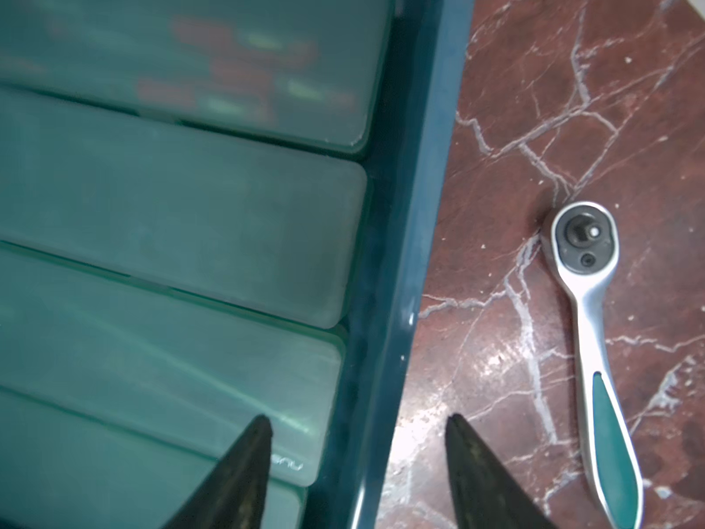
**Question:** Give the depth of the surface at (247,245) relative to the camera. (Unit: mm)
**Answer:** 131 mm

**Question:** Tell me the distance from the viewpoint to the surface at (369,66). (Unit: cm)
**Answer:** 11.8 cm

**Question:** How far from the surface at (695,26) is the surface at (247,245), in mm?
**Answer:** 217 mm

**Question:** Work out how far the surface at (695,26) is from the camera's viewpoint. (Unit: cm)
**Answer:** 12.7 cm

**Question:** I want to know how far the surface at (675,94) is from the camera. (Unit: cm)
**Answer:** 13.0 cm

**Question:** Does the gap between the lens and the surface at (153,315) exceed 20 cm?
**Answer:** Nope

